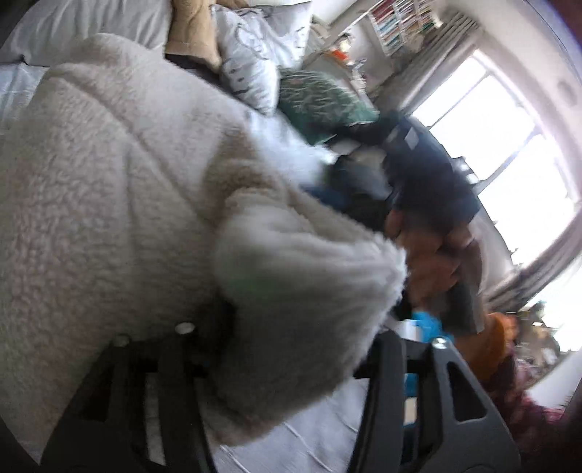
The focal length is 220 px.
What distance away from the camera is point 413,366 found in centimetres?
6.6

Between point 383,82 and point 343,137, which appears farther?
point 383,82

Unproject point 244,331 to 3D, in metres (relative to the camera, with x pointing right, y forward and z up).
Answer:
(-0.015, 0.079, -0.037)

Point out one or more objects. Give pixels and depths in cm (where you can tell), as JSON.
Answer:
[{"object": "large cream fleece garment", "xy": [109, 182]}, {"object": "pale grey bed cover", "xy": [309, 437]}, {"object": "green cushion", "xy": [320, 98], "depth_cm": 69.7}, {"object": "patterned white pillow", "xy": [251, 62], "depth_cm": 49.2}, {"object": "bright window", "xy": [509, 146]}]

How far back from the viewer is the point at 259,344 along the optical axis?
0.07 meters

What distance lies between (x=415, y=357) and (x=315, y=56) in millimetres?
1490

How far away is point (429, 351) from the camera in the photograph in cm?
6.7

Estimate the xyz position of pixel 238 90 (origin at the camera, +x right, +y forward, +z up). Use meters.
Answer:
(-0.129, 0.535, 0.409)

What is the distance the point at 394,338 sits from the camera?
72 millimetres

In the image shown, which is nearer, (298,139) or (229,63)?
(229,63)

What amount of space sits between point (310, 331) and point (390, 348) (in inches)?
1.22

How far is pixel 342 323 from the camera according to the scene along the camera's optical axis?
69 mm

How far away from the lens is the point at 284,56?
2.321 feet

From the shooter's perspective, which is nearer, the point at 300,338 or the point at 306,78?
the point at 300,338

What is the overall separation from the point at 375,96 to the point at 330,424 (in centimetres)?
238.5

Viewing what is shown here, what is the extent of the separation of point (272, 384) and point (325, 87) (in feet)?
2.93

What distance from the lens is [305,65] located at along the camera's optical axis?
108.2cm

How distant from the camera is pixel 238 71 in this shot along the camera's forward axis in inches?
19.41
